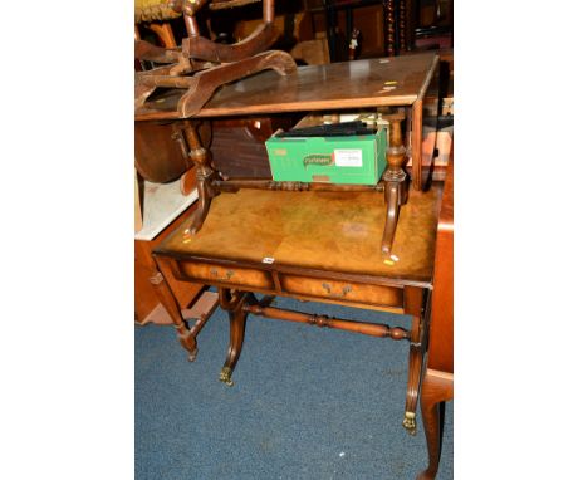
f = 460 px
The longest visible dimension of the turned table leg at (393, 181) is 0.39 meters.
